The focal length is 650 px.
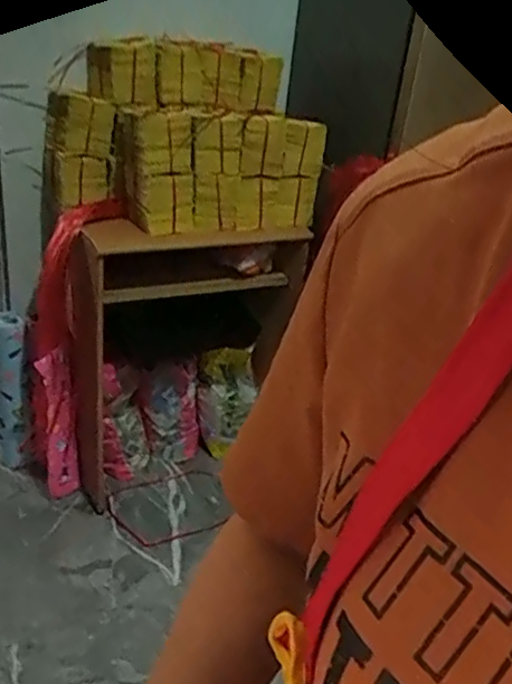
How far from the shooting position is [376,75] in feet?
6.05

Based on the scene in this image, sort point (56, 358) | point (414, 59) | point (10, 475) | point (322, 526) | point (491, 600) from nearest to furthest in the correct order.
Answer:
point (491, 600) < point (322, 526) < point (414, 59) < point (56, 358) < point (10, 475)

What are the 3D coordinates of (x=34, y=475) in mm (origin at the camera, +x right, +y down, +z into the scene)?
(-700, 422, 2026)

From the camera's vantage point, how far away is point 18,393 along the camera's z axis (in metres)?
1.98

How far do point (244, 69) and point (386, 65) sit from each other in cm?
41.2

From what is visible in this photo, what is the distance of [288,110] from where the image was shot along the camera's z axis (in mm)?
2121

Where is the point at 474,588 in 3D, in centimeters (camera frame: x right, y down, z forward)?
(5.7, 6.4, 16.6)

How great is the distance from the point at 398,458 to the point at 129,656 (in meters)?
1.51

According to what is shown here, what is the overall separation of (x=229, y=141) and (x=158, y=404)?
33.65 inches

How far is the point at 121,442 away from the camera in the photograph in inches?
80.70

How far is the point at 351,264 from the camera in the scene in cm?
25.7

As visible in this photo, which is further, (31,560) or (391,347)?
(31,560)

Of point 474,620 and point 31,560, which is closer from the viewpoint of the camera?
point 474,620

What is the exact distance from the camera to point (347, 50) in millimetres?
1826

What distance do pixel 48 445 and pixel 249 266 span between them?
2.597 feet

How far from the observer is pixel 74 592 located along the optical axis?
64.78 inches

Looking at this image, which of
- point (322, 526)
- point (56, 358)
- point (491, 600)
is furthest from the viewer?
point (56, 358)

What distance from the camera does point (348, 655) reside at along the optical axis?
18.4 centimetres

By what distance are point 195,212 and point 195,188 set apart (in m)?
0.06

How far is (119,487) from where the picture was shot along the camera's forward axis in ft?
6.67

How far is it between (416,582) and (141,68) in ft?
6.01

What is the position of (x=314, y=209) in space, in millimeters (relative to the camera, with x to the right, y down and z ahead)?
(171, -385, 1893)

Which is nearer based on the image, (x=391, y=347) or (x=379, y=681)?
(x=379, y=681)
